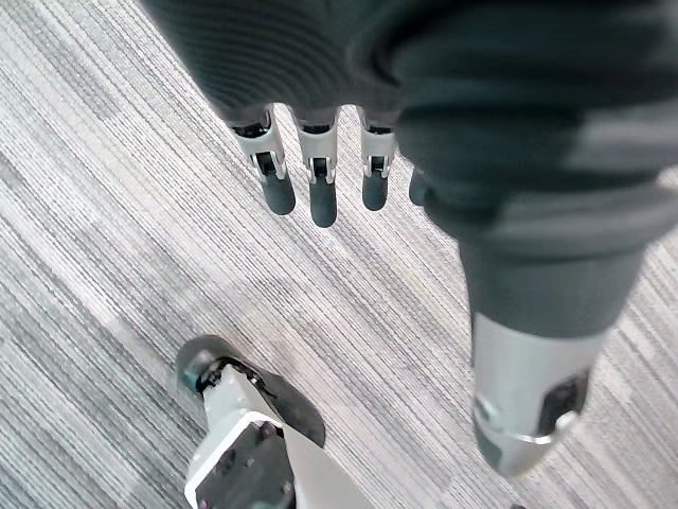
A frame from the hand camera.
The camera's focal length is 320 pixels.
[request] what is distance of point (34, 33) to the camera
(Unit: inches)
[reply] About 14.9 inches.
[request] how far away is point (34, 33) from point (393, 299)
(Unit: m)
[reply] About 0.556 meters.
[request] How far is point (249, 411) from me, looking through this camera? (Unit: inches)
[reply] About 8.3 inches.
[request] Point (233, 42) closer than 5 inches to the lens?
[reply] Yep.
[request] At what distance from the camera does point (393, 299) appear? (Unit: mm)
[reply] About 451 millimeters.
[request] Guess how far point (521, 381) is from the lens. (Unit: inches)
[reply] About 2.6 inches.
